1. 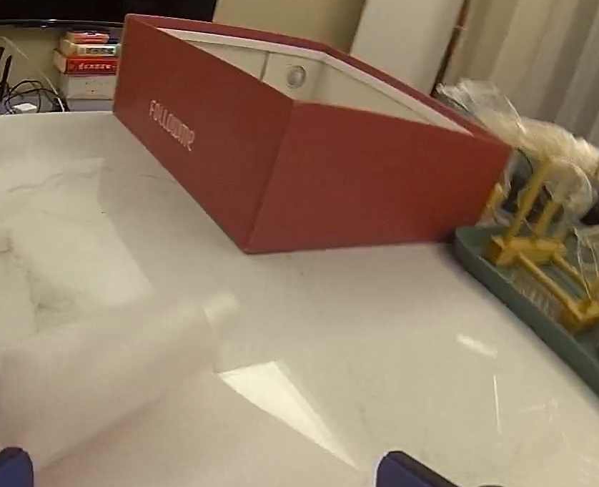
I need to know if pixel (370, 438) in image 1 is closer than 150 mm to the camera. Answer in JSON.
{"result": false}
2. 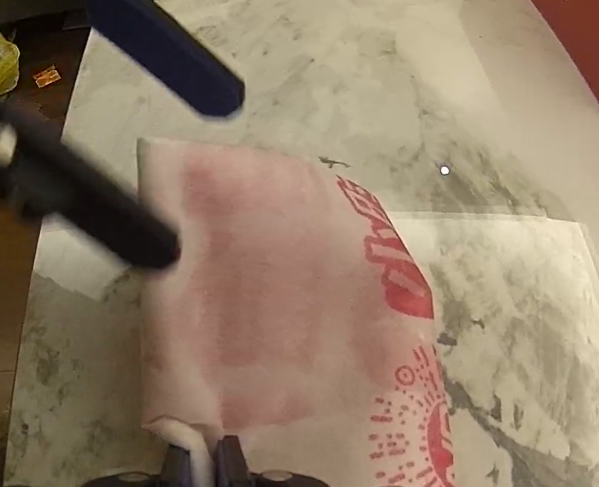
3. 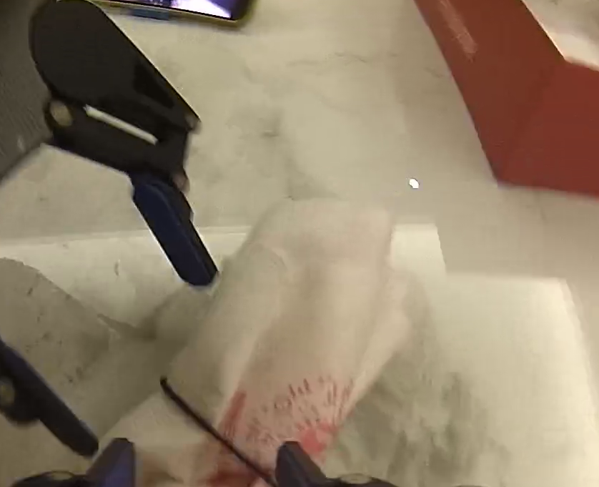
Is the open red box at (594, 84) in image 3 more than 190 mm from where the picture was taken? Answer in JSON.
{"result": true}
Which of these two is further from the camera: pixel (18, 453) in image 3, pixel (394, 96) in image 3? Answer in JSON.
{"result": "pixel (394, 96) in image 3"}
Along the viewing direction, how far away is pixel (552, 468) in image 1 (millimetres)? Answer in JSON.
{"result_mm": 262}
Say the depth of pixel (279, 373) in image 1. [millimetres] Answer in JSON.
{"result_mm": 256}
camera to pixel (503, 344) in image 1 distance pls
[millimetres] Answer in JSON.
{"result_mm": 358}
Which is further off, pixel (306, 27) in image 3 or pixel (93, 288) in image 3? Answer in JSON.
{"result": "pixel (306, 27) in image 3"}
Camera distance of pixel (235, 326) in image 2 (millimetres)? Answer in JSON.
{"result_mm": 156}
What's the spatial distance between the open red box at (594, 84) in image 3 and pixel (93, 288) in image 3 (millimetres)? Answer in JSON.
{"result_mm": 400}
